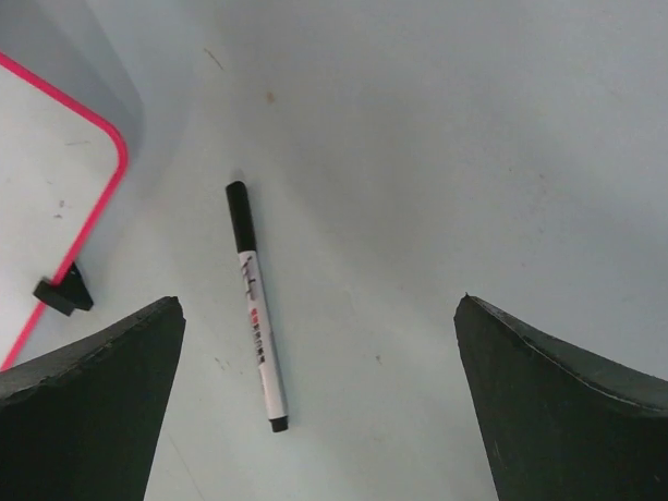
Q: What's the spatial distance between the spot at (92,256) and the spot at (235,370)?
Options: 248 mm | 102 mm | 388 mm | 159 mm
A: 159 mm
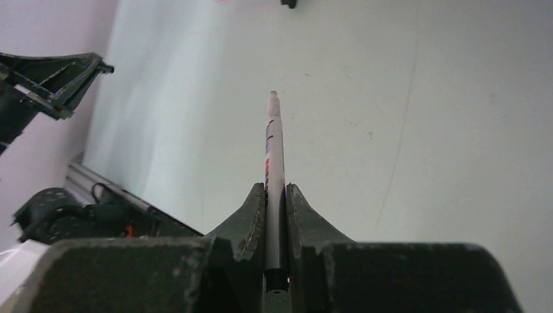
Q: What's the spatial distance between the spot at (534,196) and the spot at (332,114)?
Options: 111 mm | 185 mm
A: 185 mm
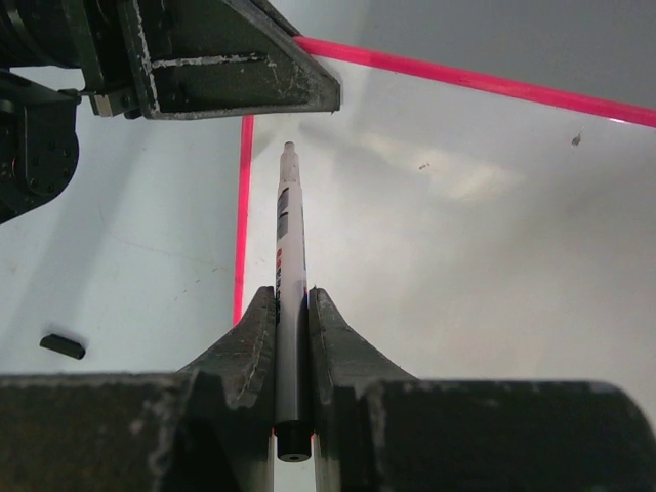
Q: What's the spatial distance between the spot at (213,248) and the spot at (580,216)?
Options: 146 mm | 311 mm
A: 311 mm
